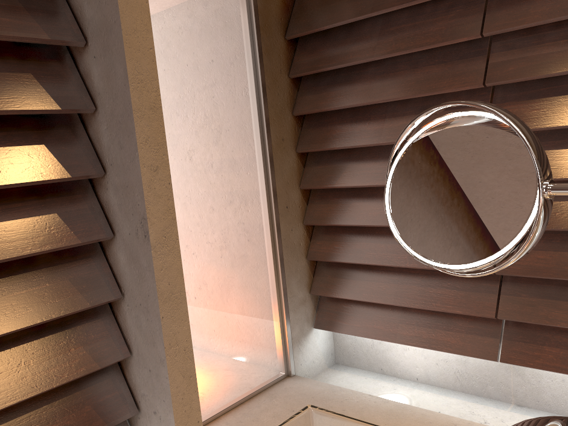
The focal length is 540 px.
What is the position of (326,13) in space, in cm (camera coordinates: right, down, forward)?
(20, -95, 256)

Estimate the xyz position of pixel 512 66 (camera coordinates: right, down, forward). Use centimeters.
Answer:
(87, -56, 204)

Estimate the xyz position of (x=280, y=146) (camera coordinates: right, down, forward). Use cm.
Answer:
(-2, -33, 268)

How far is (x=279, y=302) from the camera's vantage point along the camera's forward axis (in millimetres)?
2718

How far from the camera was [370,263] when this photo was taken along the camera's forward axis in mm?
2568

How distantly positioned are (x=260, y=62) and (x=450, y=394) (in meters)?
1.83

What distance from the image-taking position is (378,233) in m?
2.60

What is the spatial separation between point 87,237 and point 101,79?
46 cm

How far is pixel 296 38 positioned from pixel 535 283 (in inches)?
64.5

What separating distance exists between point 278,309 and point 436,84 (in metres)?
1.31

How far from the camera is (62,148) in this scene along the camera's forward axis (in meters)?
1.54

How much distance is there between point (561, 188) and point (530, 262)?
70.7 inches

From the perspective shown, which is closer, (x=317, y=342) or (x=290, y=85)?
(x=290, y=85)

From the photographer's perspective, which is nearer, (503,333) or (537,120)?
(537,120)

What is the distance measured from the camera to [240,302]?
2.52 m

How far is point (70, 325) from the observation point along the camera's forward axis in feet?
5.22

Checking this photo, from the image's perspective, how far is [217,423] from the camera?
7.72 feet

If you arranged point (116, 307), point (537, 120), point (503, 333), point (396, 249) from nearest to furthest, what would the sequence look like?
point (116, 307), point (537, 120), point (503, 333), point (396, 249)

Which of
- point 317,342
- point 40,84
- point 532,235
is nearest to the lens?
point 532,235

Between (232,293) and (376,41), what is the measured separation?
1.32 meters

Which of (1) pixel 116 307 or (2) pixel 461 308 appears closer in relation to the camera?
(1) pixel 116 307

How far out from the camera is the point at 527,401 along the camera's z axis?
236cm

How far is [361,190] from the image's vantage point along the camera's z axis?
2.64m
